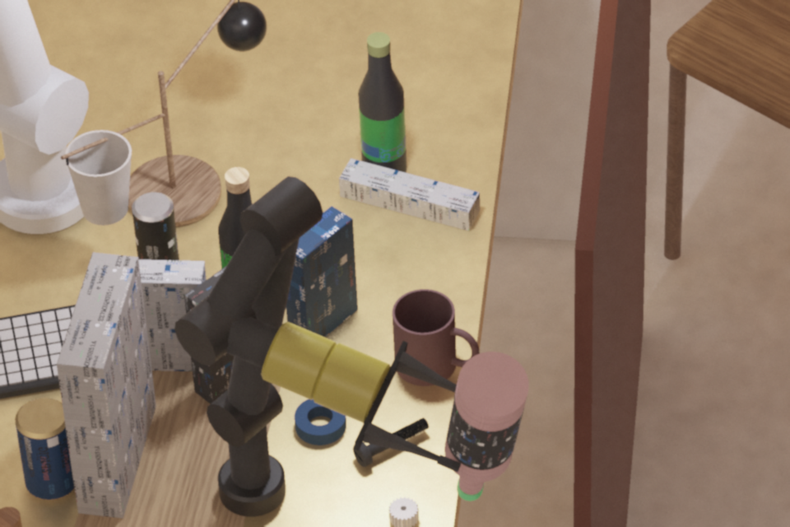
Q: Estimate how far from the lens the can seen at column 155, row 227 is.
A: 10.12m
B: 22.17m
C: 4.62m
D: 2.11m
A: C
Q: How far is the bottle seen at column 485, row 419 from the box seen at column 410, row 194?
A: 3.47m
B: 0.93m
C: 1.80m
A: B
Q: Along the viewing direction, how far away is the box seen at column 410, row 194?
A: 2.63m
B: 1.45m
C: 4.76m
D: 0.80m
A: C
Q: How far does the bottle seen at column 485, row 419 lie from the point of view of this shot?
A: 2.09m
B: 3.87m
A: B
